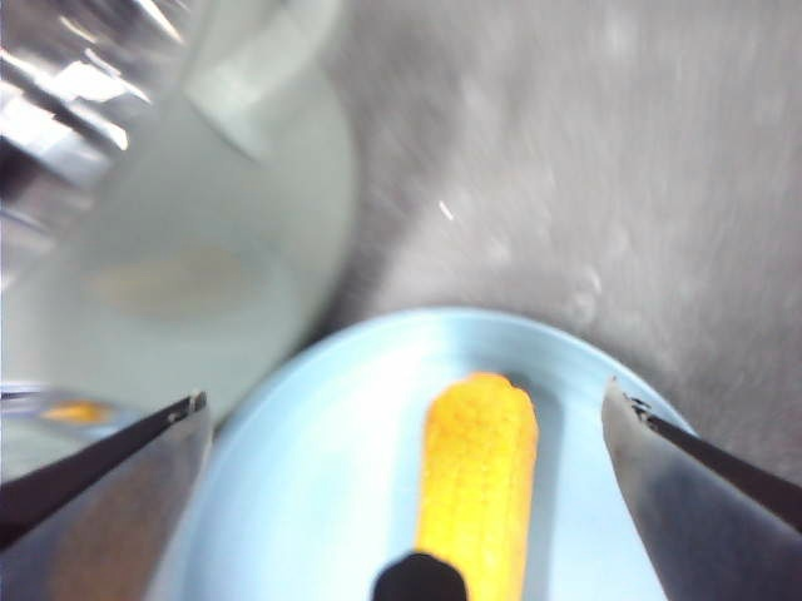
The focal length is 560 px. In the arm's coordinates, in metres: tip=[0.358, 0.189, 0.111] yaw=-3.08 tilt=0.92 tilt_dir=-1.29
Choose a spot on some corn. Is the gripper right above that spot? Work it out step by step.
Corn: pixel (480, 445)
Going straight down, the gripper lands at: (459, 466)
Error right in the image ≈ 0.007 m
Error up in the image ≈ 0.007 m
Image right, in the arm's axes = (cos(yaw), sin(yaw)) = (cos(-3.08), sin(-3.08)) = (-0.998, -0.062)
Image up, in the arm's axes = (-sin(yaw), cos(yaw)) = (0.062, -0.998)
Move = error right * image right + error up * image up = 0.007 * (-0.998, -0.062) + 0.007 * (0.062, -0.998) = (-0.007, -0.007) m
New position = tip + move = (0.358, 0.189) + (-0.007, -0.007) = (0.351, 0.182) m
Distance to move = sqrt((-0.007)^2 + (-0.007)^2) = 0.010 m
Lined up (within 0.02 m)? 0.010 < 0.02, so yes
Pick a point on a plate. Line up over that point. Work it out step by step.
Plate: pixel (305, 507)
Going straight down, the gripper lands at: (459, 466)
Error right in the image ≈ -0.071 m
Error up in the image ≈ -0.004 m
Image right, in the arm's axes = (cos(yaw), sin(yaw)) = (cos(-3.08), sin(-3.08)) = (-0.998, -0.062)
Image up, in the arm's axes = (-sin(yaw), cos(yaw)) = (0.062, -0.998)
Move = error right * image right + error up * image up = -0.071 * (-0.998, -0.062) + (-0.004) * (0.062, -0.998) = (0.071, 0.008) m
New position = tip + move = (0.358, 0.189) + (0.071, 0.008) = (0.429, 0.197) m
Distance to move = sqrt(0.071^2 + 0.008^2) = 0.071 m
Lined up already (within 0.02 m)? 0.071 >= 0.02, so no
